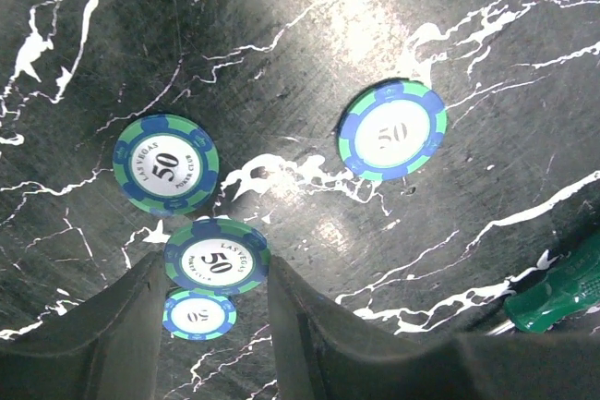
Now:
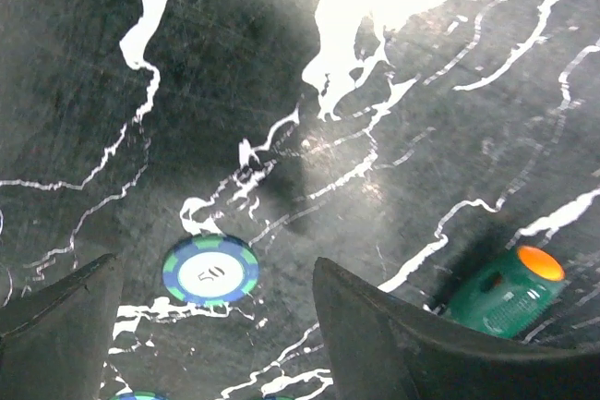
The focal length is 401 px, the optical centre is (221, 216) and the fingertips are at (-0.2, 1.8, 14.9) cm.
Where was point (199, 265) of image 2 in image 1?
[389, 117]
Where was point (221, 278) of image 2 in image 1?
[398, 143]
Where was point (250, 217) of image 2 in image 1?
[467, 72]
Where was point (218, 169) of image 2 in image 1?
[473, 3]
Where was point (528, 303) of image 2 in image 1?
out of view
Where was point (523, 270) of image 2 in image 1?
out of view
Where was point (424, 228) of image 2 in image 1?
out of view
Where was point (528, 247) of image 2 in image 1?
out of view
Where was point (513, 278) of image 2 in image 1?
out of view
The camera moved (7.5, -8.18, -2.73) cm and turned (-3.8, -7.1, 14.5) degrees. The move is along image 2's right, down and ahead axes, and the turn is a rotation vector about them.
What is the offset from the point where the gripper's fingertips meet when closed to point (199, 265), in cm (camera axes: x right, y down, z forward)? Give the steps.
Same point in image 1: (389, 117)
Lens distortion: small
Without the rotation = (389, 117) rotated by (3.8, 7.1, -14.5) degrees = (418, 33)
Shift in y = 33 - 265 = -232 px
Pixels from centre = 33 - 216 = -183 px
Depth = (focal length * move down - pixels from centre * move ahead) / shift = (401 * (-8.18) - (-183) * (-2.73)) / (-232) = (-3280.18 - 499.59) / (-232) = -3779.77 / (-232) = 16.3 cm
Right of the camera = (x - centre x) * depth / focal length = (199 - 221) * 16.3 / 401 = -0.9 cm
Down from the camera = (y - centre y) * depth / focal length = (265 - 216) * 16.3 / 401 = 2.0 cm
From the fingertips = (right, down, depth) - fingertips = (-0.9, 2.0, 16.3) - (-0.2, 1.8, 14.9) = (-0.7, 0.2, 1.4) cm
Would the fingertips close on that exact spot? maybe
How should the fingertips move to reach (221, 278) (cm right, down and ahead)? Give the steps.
Same point in image 1: (398, 143)
Lens distortion: small
Without the rotation = (398, 143) rotated by (3.8, 7.1, -14.5) degrees = (434, 57)
Shift in y = 57 - 278 = -221 px
Pixels from centre = 57 - 216 = -159 px
Depth = (focal length * move down - pixels from centre * move ahead) / shift = (401 * (-8.18) - (-159) * (-2.73)) / (-221) = (-3280.18 - 434.07) / (-221) = -3714.25 / (-221) = 16.8 cm
Right of the camera = (x - centre x) * depth / focal length = (221 - 221) * 16.8 / 401 = 0.0 cm
Down from the camera = (y - centre y) * depth / focal length = (278 - 216) * 16.8 / 401 = 2.6 cm
From the fingertips = (right, down, depth) - fingertips = (0.0, 2.6, 16.8) - (-0.2, 1.8, 14.9) = (0.2, 0.8, 1.9) cm
Would the fingertips close on that exact spot? no
